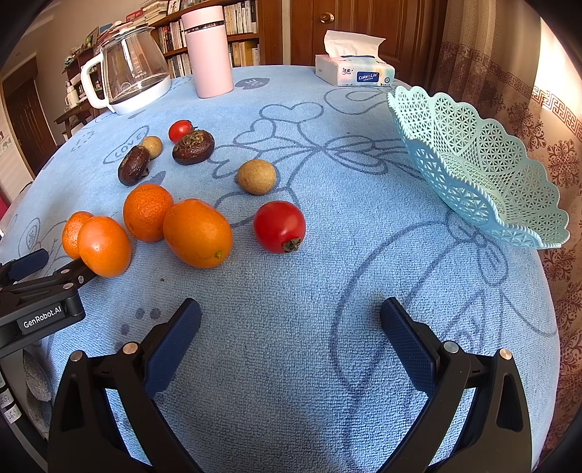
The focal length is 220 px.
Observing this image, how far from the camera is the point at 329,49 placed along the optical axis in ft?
0.922

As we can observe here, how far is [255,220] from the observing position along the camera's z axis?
123 millimetres

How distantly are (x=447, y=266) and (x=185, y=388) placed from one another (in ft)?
0.549

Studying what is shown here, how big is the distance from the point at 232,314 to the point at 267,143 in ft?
0.513

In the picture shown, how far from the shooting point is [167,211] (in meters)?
0.123

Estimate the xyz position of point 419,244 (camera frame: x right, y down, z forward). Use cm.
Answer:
(8.6, 0.4, 12.9)

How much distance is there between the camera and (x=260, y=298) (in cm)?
11.2

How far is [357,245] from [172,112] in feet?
1.044

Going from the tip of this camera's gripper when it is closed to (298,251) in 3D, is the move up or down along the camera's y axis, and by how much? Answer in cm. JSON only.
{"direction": "up", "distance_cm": 2.9}

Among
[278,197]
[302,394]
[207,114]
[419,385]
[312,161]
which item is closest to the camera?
[419,385]

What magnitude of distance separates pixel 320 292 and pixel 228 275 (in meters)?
0.052

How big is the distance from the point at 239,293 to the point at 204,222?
4.1 cm

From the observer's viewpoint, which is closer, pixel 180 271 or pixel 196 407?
pixel 196 407

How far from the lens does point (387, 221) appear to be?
141 mm

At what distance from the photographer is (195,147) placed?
6.80 inches

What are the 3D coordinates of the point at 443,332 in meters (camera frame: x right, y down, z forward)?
(0.086, 0.052, 0.094)

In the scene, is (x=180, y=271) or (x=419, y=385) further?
(x=180, y=271)

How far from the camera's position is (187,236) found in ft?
0.340

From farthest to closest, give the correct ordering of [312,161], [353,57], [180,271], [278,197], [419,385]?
[353,57] → [312,161] → [278,197] → [180,271] → [419,385]

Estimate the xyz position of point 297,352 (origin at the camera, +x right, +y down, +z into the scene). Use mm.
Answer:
(4, 54, 96)

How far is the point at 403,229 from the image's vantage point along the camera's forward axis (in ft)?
0.449

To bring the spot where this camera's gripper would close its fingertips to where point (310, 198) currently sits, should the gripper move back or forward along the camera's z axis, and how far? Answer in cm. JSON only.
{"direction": "forward", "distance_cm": 2.4}

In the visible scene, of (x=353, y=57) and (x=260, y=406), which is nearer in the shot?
(x=260, y=406)

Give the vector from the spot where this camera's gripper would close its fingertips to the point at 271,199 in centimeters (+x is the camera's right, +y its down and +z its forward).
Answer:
(-1.3, -6.3, 2.5)

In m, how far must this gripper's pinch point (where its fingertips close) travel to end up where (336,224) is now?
0.055

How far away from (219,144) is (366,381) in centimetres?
22.4

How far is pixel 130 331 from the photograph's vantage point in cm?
9.7
